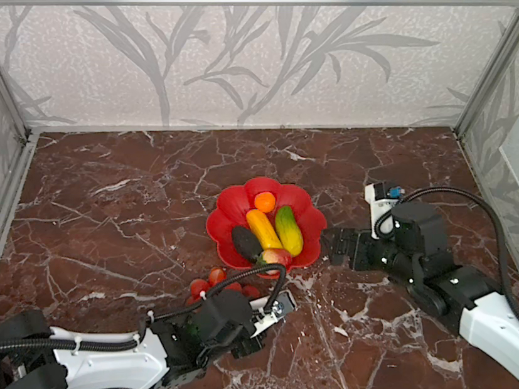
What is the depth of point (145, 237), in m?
1.030
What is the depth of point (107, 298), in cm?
94.0
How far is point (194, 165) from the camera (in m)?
1.163
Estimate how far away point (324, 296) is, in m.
0.943
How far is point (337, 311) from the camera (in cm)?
92.3
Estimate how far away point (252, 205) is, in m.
1.063
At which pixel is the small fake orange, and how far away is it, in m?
(265, 201), 1.045 m
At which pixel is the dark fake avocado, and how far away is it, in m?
(246, 243), 0.969 m
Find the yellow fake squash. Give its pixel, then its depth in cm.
(268, 236), 98.0 cm
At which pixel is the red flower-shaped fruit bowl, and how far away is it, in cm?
(233, 203), 106.2 cm
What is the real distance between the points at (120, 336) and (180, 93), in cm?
74.2
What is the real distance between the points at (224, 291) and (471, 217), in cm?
71.2
